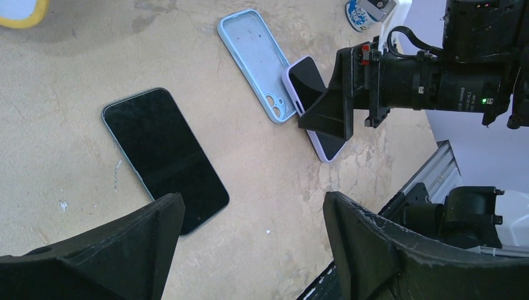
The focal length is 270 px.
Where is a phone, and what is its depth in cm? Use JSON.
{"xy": [144, 120], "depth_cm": 26.3}
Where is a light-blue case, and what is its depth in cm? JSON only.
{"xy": [245, 34], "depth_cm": 35.7}
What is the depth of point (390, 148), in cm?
52.5
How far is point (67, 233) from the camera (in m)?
0.220
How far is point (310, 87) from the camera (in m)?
0.382
